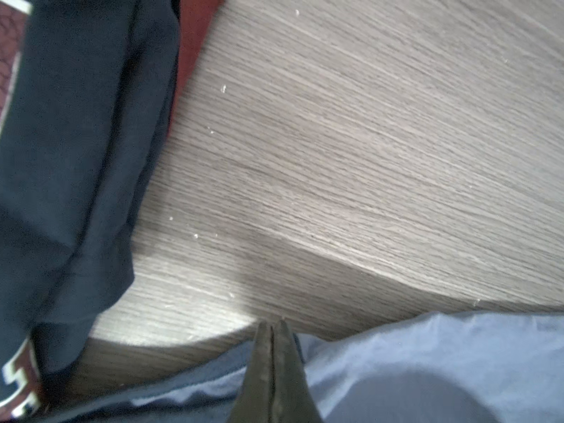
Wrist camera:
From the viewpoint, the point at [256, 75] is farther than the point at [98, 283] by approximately 3 cm.
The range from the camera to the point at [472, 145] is 15 cm.
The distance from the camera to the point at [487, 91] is 15 cm.
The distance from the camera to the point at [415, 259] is 15 cm.
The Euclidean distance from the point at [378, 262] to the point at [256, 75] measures 12 cm.
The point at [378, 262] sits 15 cm from the camera.
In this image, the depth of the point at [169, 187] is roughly 12 cm.
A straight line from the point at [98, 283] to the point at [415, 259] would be 17 cm long.
